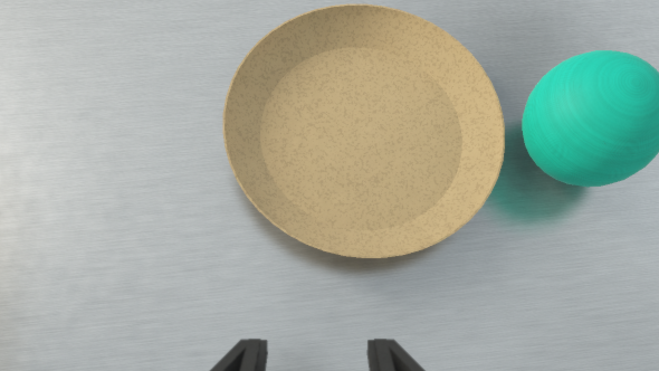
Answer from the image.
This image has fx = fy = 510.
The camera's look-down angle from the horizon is 67 degrees.
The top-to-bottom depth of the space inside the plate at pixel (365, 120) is 14mm.
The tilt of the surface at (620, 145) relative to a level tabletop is 50 degrees.
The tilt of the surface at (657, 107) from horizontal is 26 degrees.
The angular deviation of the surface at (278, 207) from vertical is 55 degrees.
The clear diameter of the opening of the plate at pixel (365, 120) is 147mm.
